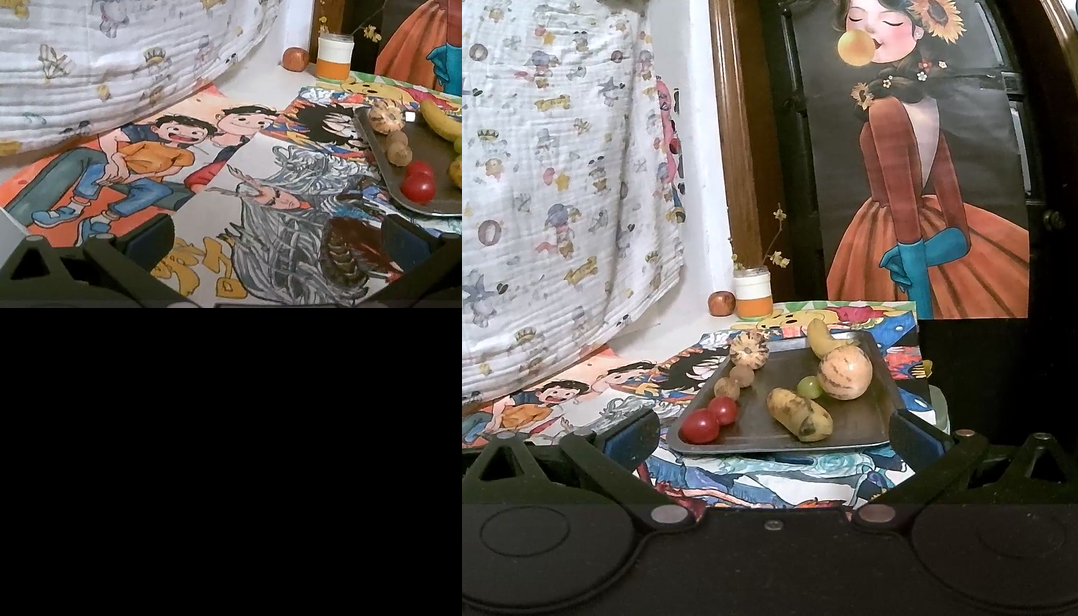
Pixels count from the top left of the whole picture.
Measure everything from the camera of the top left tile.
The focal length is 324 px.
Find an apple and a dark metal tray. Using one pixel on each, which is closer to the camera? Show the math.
Apple: pixel (295, 59), depth: about 76.3 cm
Dark metal tray: pixel (440, 141), depth: about 43.1 cm
Comparison: 43.1 < 76.3
Answer: dark metal tray
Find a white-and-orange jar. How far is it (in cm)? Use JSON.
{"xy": [334, 57], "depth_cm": 70.7}
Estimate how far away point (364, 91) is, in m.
0.682
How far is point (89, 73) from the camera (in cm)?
25.3
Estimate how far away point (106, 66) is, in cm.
27.0
